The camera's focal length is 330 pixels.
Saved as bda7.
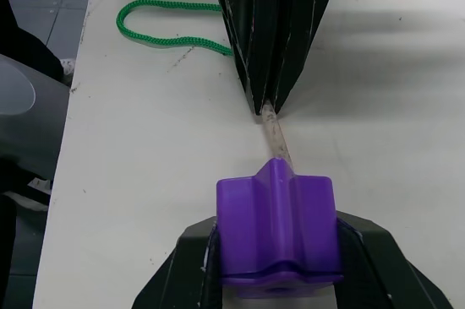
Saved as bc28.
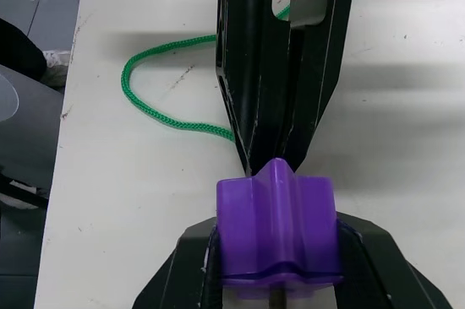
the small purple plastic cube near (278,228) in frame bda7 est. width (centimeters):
3.0
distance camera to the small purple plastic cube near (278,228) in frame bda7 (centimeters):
7.6
